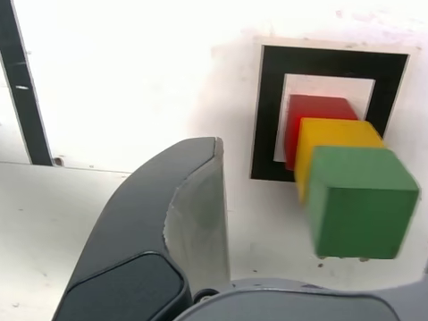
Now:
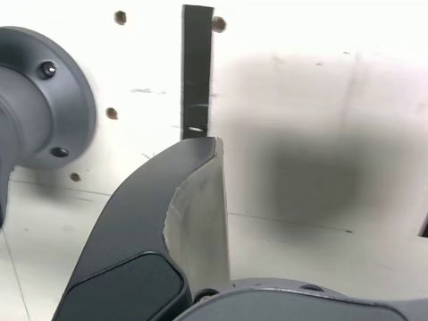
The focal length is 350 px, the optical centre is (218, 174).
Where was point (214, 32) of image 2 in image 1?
out of view
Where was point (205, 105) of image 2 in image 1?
[23, 62]
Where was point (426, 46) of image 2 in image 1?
out of view
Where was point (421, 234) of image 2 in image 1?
[250, 176]
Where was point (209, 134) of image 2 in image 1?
[35, 92]
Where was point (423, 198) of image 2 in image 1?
[241, 140]
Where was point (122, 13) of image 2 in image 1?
out of view
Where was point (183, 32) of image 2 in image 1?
out of view
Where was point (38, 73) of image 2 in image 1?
out of view
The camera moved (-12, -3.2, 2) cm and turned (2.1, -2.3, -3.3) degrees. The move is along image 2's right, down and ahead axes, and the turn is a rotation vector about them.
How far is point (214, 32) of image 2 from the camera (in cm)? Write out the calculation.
Same point in image 1: out of view, so can't triangulate
Depth by eye ≈ 22.0 cm
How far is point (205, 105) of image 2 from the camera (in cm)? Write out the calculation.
Same point in image 1: (23, 62)
Lens distortion: small
Without the rotation = (23, 62) rotated by (-2.1, 2.3, 3.3) degrees = (49, 68)
Disparity in x = 49 − 205 = -156 px
Pixels from centre = 49 − 218 = -169 px
Depth = (focal length × move right − pixels from centre × move ahead) / disparity = (350 × (-12) − (-169) × 2) / (-156) = (-4200 − (-338)) / (-156) = -3862 / (-156) = 24.8 cm
